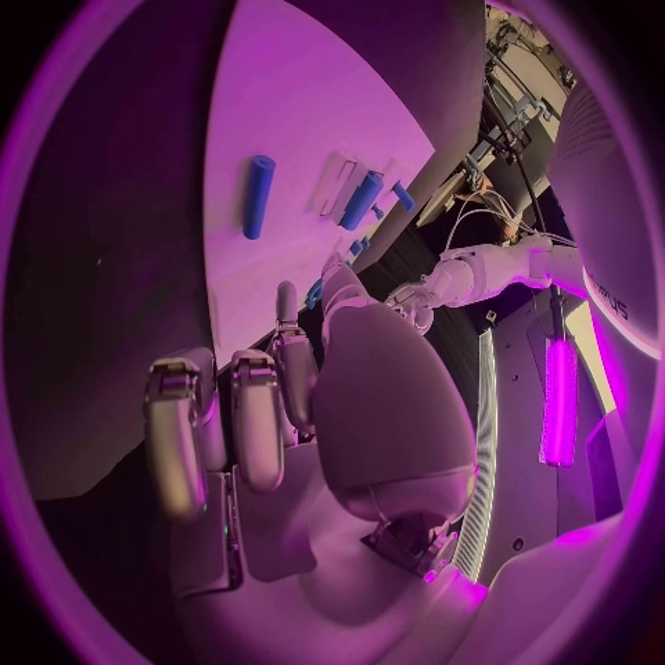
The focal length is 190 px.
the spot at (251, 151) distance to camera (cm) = 8.7
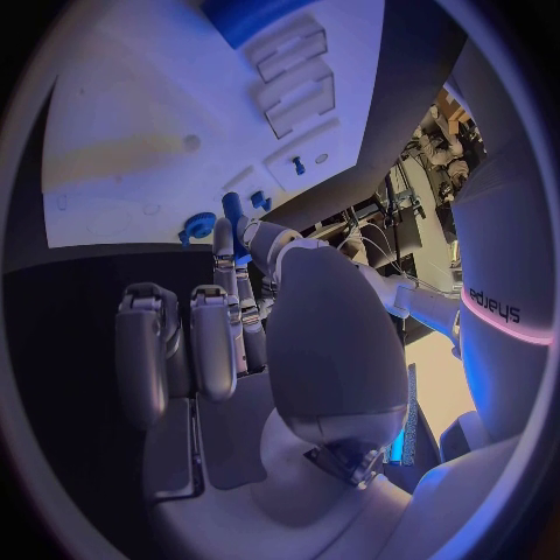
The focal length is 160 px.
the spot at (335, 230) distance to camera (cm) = 160.6
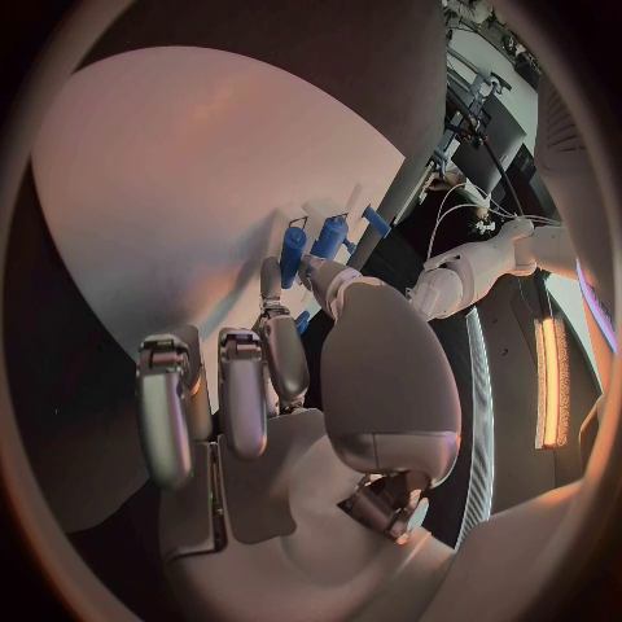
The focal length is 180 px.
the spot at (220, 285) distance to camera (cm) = 11.0
